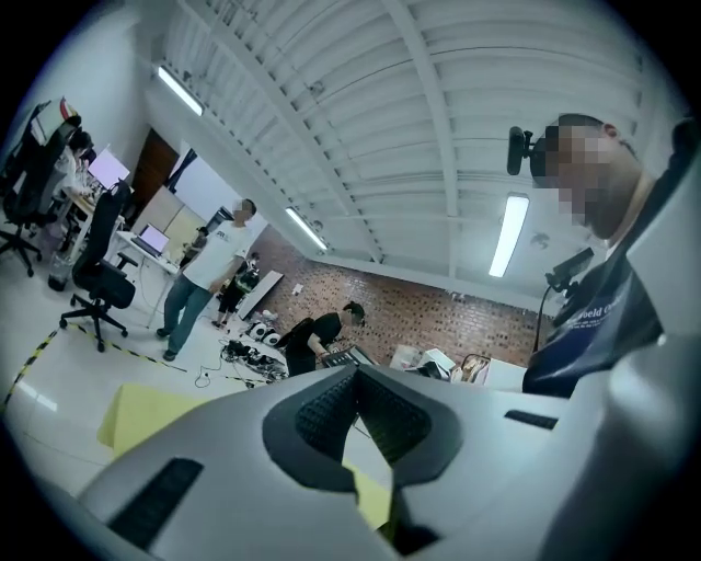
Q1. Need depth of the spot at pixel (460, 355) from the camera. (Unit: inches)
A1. 84.7

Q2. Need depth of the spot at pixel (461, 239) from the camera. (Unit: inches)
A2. 87.9

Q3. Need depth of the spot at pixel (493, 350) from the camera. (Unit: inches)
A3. 76.6

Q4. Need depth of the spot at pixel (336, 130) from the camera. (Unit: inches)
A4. 62.8

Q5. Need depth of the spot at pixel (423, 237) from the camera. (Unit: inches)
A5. 104.1

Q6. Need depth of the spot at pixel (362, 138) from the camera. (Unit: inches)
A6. 62.3

